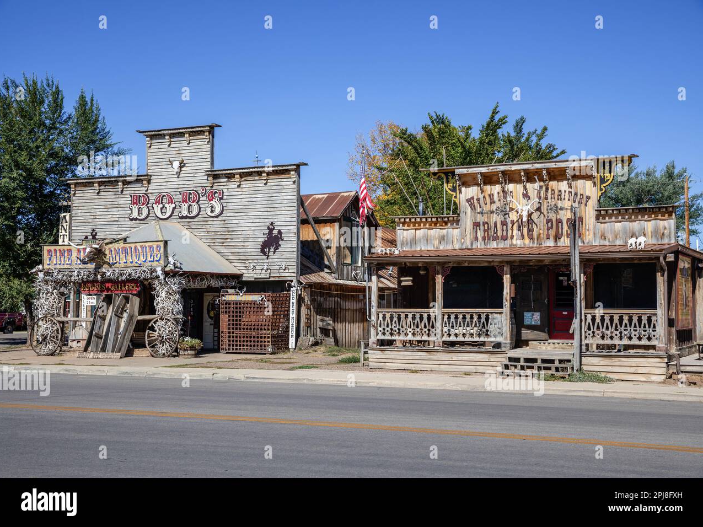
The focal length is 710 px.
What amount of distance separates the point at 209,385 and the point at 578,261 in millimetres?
9709

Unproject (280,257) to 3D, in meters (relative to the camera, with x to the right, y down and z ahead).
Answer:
(-2.84, -0.26, 28.45)

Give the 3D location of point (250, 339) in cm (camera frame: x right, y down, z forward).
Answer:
(-390, 294, 2722)

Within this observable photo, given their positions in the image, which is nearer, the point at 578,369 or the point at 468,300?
the point at 578,369

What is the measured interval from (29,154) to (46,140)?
1.19 metres

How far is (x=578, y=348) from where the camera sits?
1856 cm

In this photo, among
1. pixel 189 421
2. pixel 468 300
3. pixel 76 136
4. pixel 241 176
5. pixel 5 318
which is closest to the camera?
pixel 189 421

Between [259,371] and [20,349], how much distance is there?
1652 centimetres

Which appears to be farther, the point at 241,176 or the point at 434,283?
the point at 241,176

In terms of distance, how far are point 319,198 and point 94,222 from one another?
1061 cm

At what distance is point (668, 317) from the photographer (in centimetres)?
2028

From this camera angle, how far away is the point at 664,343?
18825 mm

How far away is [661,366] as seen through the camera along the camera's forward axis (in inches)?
735

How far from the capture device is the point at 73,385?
17003mm

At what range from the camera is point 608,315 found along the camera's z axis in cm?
1959

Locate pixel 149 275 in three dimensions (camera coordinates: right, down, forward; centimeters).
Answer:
(-719, 44, 2514)

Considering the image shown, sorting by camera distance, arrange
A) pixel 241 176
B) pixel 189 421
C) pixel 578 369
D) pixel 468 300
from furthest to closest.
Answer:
pixel 241 176 > pixel 468 300 > pixel 578 369 > pixel 189 421

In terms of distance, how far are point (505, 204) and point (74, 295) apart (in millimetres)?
18670

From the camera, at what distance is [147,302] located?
27722 mm

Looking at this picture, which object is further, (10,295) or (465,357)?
(10,295)

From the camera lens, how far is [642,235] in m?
20.1

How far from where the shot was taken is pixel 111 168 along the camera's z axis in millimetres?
37598

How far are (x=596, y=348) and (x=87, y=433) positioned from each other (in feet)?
49.1
